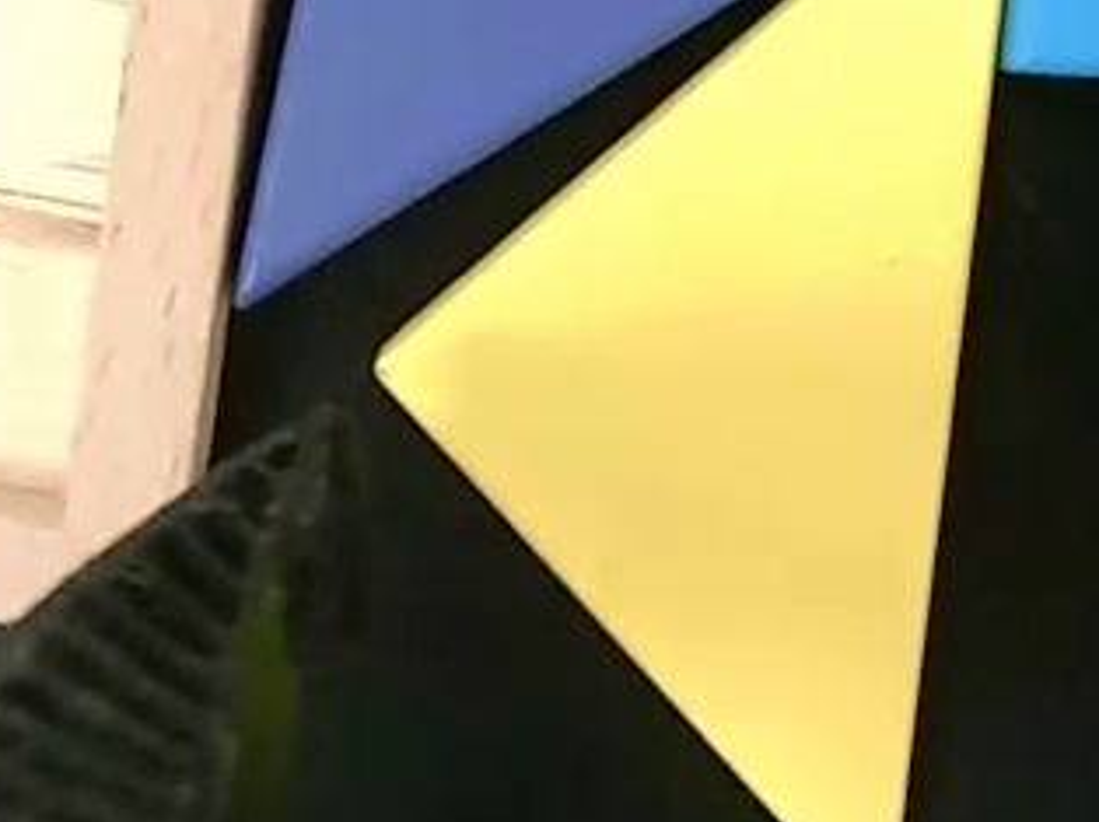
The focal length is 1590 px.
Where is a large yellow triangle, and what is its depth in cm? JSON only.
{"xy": [694, 379], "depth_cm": 13.9}
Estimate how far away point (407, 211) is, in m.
0.140
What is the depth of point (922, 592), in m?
0.142
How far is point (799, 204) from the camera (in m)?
0.136
